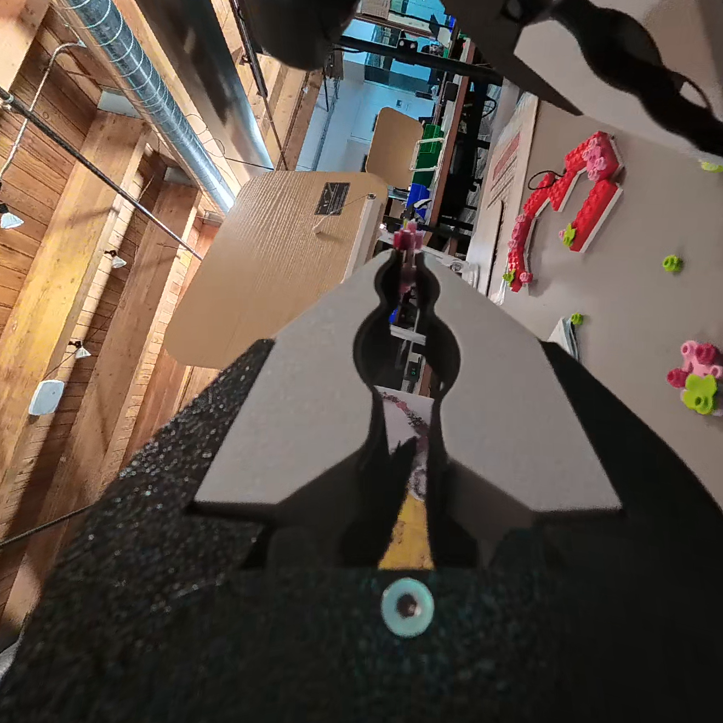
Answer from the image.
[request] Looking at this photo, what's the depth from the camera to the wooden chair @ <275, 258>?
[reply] 60.0cm
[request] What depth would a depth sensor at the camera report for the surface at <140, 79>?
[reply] 266.6cm
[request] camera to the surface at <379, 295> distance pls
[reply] 11.0cm
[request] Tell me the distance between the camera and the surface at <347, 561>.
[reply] 37.9cm
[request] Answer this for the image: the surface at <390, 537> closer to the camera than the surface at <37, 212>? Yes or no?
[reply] yes
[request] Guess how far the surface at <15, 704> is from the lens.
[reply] 5.5cm
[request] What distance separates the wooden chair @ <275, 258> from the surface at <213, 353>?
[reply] 15.1cm
